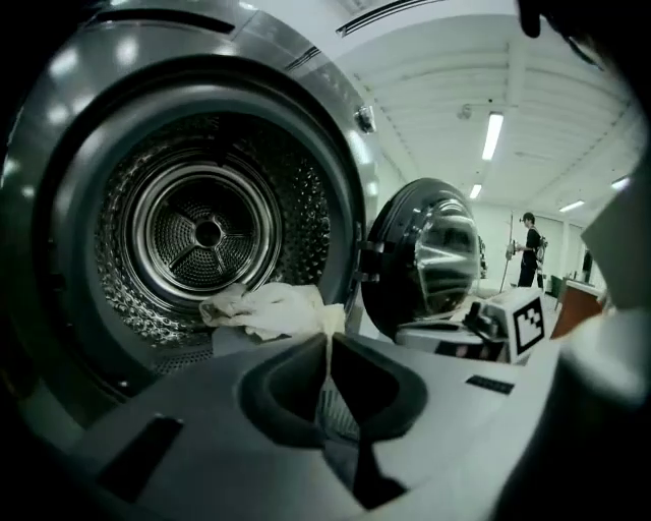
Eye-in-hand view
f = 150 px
The camera is separated from the spot at pixel (403, 173) by 325 cm.
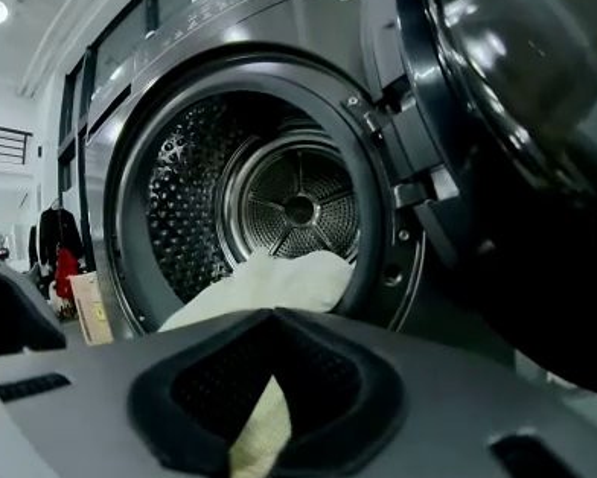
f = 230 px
The camera is separated from the spot at pixel (99, 58) by 217 cm.
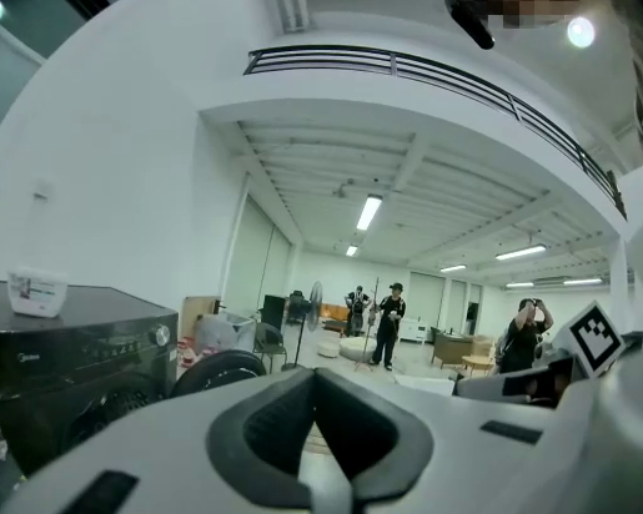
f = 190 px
The camera is separated from the spot at pixel (306, 142) by 200 cm.
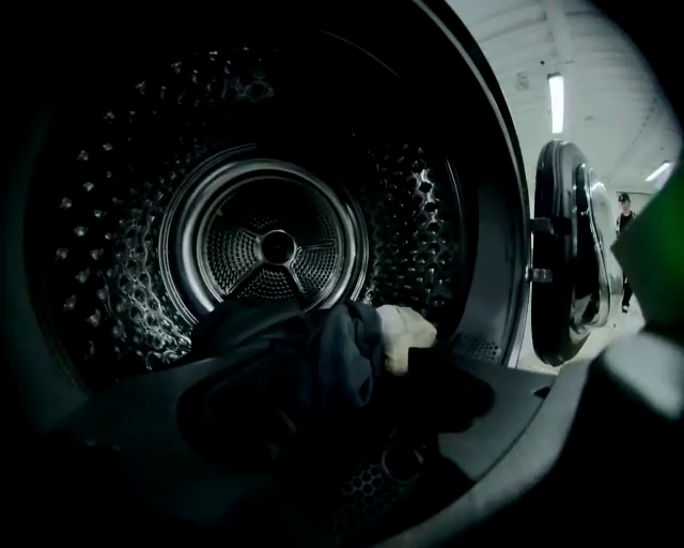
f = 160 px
The camera is separated from the spot at pixel (248, 278) by 39 cm.
